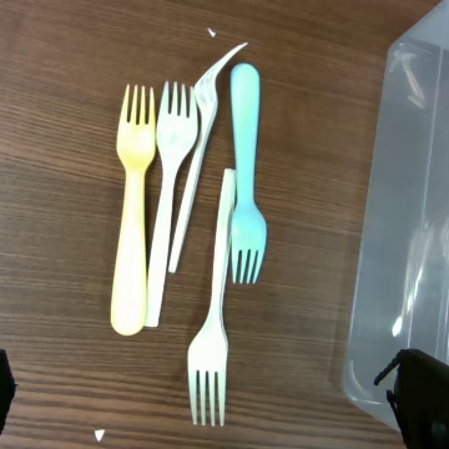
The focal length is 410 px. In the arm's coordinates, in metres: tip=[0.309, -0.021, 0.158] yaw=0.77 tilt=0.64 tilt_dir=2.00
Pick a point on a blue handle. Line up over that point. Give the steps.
Blue handle: pixel (245, 86)
Spot straight below the gripper: (139, 313)
Error right in the picture: about 0.070 m
Error up in the picture: about 0.159 m
Picture right, in the arm's axes = (cos(yaw), sin(yaw)) = (cos(0.77), sin(0.77)) = (0.718, 0.696)
Picture up, in the arm's axes = (-sin(yaw), cos(yaw)) = (-0.696, 0.718)
Move = error right * picture right + error up * picture up = 0.070 * (0.718, 0.696) + 0.159 * (-0.696, 0.718) = (-0.060, 0.163) m
Goal = tip + move = (0.309, -0.021) + (-0.060, 0.163) = (0.249, 0.142) m
Distance to move = sqrt((-0.060)^2 + 0.163^2) = 0.174 m
Already lined up (within 0.02 m)? 0.174 >= 0.02, so no
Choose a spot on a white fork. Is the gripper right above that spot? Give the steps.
White fork: pixel (177, 120)
Spot straight below the gripper: (139, 313)
Error right in the picture: about 0.020 m
Error up in the picture: about 0.125 m
Picture right, in the arm's axes = (cos(yaw), sin(yaw)) = (cos(0.77), sin(0.77)) = (0.718, 0.696)
Picture up, in the arm's axes = (-sin(yaw), cos(yaw)) = (-0.696, 0.718)
Move = error right * picture right + error up * picture up = 0.020 * (0.718, 0.696) + 0.125 * (-0.696, 0.718) = (-0.073, 0.104) m
Goal = tip + move = (0.309, -0.021) + (-0.073, 0.104) = (0.236, 0.083) m
Distance to move = sqrt((-0.073)^2 + 0.104^2) = 0.127 m
Lined up (within 0.02 m)? 0.127 >= 0.02, so no
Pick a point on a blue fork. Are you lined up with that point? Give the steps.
Blue fork: pixel (250, 230)
Spot straight below the gripper: (139, 313)
Error right in the picture: about 0.071 m
Error up in the picture: about 0.055 m
Picture right, in the arm's axes = (cos(yaw), sin(yaw)) = (cos(0.77), sin(0.77)) = (0.718, 0.696)
Picture up, in the arm's axes = (-sin(yaw), cos(yaw)) = (-0.696, 0.718)
Move = error right * picture right + error up * picture up = 0.071 * (0.718, 0.696) + 0.055 * (-0.696, 0.718) = (0.013, 0.089) m
Goal = tip + move = (0.309, -0.021) + (0.013, 0.089) = (0.322, 0.068) m
Distance to move = sqrt(0.013^2 + 0.089^2) = 0.090 m
Lined up (within 0.02 m)? 0.090 >= 0.02, so no
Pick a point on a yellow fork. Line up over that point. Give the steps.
Yellow fork: pixel (136, 129)
Spot straight below the gripper: (139, 313)
Error right in the picture: about -0.006 m
Error up in the picture: about 0.120 m
Picture right, in the arm's axes = (cos(yaw), sin(yaw)) = (cos(0.77), sin(0.77)) = (0.718, 0.696)
Picture up, in the arm's axes = (-sin(yaw), cos(yaw)) = (-0.696, 0.718)
Move = error right * picture right + error up * picture up = -0.006 * (0.718, 0.696) + 0.120 * (-0.696, 0.718) = (-0.088, 0.082) m
Goal = tip + move = (0.309, -0.021) + (-0.088, 0.082) = (0.221, 0.061) m
Distance to move = sqrt((-0.088)^2 + 0.082^2) = 0.120 m
Already lined up (within 0.02 m)? 0.120 >= 0.02, so no
